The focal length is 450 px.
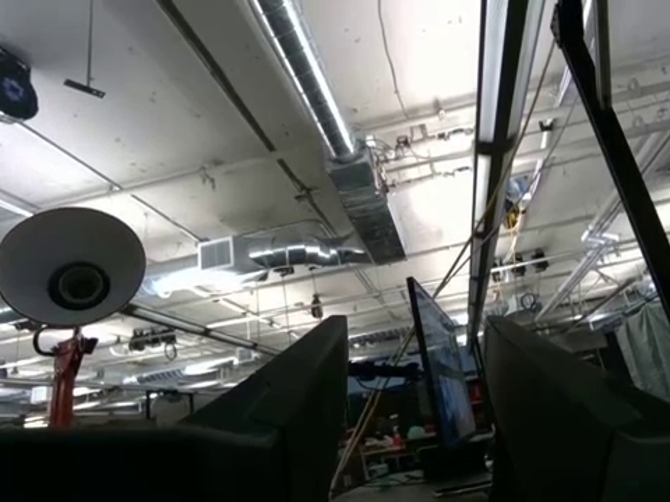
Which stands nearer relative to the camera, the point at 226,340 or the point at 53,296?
the point at 53,296

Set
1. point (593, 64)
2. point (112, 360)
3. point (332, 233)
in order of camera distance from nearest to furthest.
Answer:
point (593, 64) → point (332, 233) → point (112, 360)

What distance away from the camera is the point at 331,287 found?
16.166 ft

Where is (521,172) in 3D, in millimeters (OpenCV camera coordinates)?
(1455, -615, 3410)

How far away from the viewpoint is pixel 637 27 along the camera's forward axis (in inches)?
90.60

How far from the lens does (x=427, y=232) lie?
3.960 metres

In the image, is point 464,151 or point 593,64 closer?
point 593,64

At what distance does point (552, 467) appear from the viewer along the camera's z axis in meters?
0.071

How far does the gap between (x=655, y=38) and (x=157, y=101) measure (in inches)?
108.82

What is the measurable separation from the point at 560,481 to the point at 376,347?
17.273ft

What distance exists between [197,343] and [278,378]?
18.368 feet

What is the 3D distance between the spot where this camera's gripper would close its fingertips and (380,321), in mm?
5264

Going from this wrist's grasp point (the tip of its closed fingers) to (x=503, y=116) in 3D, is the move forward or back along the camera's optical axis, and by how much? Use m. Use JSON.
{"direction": "forward", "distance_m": 1.644}

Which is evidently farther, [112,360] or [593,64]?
[112,360]

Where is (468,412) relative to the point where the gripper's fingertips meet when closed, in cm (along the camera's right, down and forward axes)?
(36.5, 44.5, 115.7)

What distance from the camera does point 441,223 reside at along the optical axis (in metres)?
3.848

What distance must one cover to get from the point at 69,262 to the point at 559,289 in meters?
5.258

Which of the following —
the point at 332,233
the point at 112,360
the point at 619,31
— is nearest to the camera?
the point at 619,31

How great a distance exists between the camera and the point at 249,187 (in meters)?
3.261

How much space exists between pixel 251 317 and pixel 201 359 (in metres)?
0.800

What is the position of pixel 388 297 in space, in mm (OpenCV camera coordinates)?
(634, 546, 5232)

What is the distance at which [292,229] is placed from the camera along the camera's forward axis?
3.802 meters

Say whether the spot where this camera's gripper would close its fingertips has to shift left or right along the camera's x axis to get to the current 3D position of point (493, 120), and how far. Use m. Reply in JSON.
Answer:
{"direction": "right", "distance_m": 0.628}

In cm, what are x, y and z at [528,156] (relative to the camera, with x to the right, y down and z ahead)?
(142.6, -69.5, 321.7)

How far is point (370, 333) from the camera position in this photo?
5.208 meters

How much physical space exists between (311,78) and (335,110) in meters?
0.264

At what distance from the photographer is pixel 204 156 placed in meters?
2.927
